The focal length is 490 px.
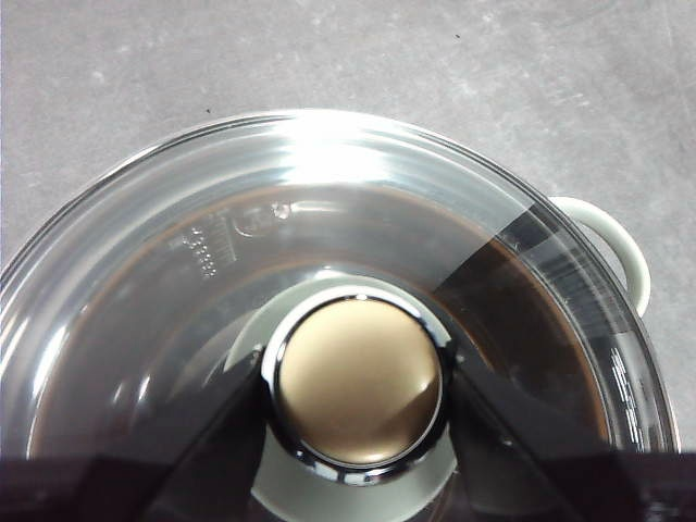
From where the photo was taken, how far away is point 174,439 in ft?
0.28

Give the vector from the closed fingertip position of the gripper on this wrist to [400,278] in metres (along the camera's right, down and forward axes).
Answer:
(0.019, -0.020, 0.071)

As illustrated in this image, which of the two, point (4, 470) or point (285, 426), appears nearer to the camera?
point (4, 470)

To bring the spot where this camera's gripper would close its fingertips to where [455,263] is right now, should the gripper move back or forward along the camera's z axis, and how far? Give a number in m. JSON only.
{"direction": "forward", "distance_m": 0.069}

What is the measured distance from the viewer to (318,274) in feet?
0.66

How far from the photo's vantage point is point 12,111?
0.36 m

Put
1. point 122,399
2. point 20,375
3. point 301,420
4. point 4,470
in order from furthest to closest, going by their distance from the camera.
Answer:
point 122,399, point 20,375, point 301,420, point 4,470

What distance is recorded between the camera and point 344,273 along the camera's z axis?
0.20 metres

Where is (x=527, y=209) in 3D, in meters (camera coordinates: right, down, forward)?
(0.069, -0.021, 0.200)

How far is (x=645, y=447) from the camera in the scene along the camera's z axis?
0.17 m

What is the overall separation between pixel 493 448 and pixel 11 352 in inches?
6.05

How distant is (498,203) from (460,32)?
293 mm

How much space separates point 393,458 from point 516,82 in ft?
1.25

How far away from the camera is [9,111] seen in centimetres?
35.7

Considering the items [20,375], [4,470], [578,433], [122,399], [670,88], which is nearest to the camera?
[4,470]

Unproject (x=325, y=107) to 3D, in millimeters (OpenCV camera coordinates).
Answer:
(-23, -120, 385)

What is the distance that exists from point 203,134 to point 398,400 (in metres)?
0.13

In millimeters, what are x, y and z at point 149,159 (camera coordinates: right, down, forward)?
(-76, -38, 183)

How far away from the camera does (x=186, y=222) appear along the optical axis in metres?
0.19

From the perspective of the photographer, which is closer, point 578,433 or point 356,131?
point 578,433

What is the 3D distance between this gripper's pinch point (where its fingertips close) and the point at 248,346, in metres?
0.03

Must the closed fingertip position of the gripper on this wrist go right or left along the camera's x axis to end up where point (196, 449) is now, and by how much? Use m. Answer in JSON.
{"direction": "left", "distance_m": 0.028}

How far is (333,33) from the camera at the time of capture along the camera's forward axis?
416 millimetres

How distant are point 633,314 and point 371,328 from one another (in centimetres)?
12.1

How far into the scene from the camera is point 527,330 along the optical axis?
197 mm

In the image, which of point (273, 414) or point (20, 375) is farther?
point (20, 375)

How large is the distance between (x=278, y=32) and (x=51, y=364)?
333 millimetres
